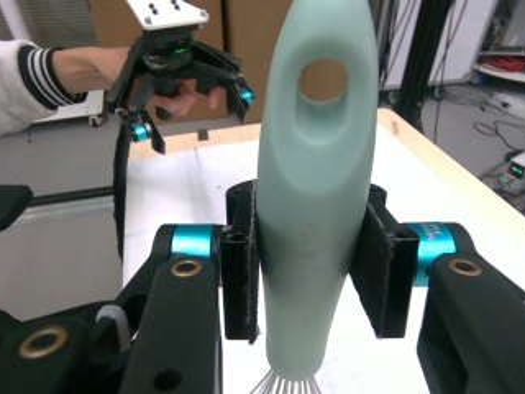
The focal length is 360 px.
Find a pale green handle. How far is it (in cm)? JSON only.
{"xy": [317, 135], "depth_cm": 7.2}
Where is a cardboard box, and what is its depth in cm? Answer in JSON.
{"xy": [117, 27], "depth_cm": 176.6}
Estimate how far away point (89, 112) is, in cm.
216.2
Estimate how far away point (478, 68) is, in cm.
248.6
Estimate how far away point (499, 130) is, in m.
2.050
